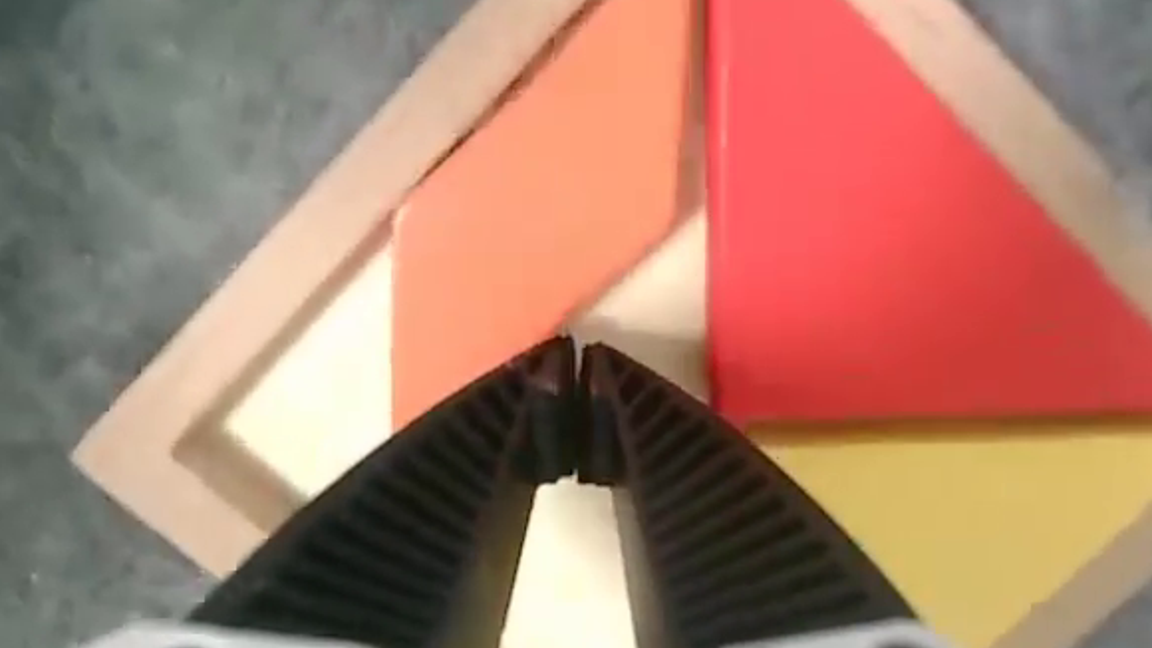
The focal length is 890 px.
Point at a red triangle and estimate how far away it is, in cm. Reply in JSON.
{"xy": [876, 223], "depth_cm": 11.6}
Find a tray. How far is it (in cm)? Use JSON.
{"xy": [410, 132], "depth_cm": 11.8}
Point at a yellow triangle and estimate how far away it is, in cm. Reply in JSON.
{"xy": [976, 507], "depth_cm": 12.7}
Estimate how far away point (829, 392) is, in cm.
12.0
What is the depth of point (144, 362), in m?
0.12
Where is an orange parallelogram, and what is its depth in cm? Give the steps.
Position in the image: (541, 211)
Edges: (479, 125), (626, 271)
Size in the image = √((626 − 479)² + (271 − 125)²) = 207 px
True size ≈ 2.8 cm
Distance from the camera = focal length × true size ÷ size in the image = 890 × 2.8 ÷ 207 = 12.0 cm
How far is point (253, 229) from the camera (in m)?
0.12
